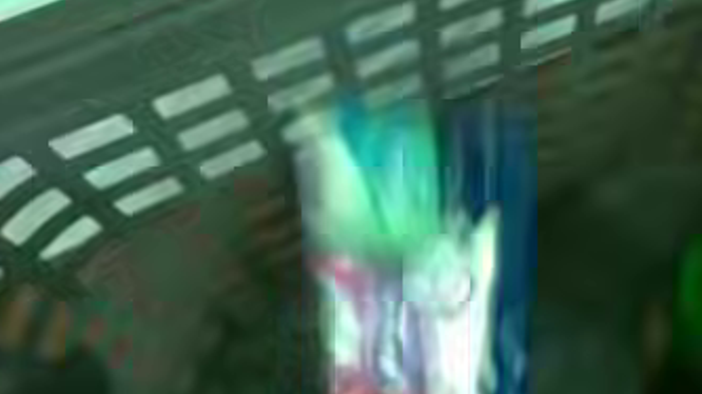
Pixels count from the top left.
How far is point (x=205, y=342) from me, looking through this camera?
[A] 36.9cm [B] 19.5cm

A

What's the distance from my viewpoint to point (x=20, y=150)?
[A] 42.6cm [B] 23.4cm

B

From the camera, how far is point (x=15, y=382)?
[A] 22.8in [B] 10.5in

B

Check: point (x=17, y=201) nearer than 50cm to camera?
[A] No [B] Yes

B

